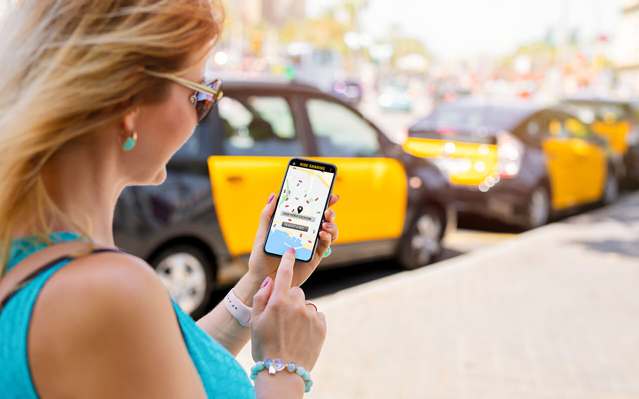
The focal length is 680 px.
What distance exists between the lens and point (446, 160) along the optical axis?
8.23 meters

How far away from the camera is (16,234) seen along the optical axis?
104 cm

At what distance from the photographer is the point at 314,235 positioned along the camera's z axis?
161cm

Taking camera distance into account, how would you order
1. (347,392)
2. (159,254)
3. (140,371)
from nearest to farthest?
(140,371) → (347,392) → (159,254)

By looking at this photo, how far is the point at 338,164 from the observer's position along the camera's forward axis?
17.9 feet

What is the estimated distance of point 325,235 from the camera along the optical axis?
5.20ft

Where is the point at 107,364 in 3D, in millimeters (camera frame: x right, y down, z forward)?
(-291, 226, 930)

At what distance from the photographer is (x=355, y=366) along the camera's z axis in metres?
4.11

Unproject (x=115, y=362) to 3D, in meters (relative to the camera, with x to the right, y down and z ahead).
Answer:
(-0.28, 0.22, 0.93)

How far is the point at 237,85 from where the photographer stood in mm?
5023

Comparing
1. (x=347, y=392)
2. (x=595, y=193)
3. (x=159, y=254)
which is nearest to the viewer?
(x=347, y=392)

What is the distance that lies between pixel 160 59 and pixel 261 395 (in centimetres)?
64

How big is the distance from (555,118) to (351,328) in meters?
5.89

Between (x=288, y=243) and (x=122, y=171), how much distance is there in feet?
1.65

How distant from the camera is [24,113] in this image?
101cm

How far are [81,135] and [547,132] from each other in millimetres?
8748

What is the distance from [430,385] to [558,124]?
646 cm

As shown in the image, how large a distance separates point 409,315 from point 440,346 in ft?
1.92

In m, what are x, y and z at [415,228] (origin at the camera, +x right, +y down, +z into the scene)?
(0.91, 0.27, 6.47)

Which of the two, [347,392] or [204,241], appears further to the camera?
[204,241]

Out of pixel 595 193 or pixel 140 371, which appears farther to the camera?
pixel 595 193

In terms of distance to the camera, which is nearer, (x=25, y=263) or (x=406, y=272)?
(x=25, y=263)

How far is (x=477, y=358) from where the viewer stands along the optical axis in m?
4.30
